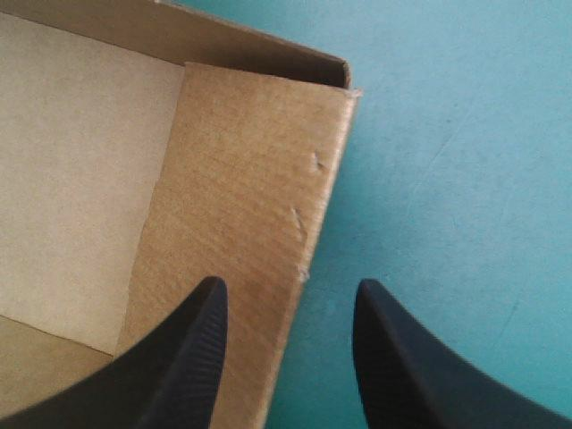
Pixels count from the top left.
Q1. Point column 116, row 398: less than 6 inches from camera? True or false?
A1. true

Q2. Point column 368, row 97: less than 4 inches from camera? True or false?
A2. false

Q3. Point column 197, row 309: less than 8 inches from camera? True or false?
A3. true

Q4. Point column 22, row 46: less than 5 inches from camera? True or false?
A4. false

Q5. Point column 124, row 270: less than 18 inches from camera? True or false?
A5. true

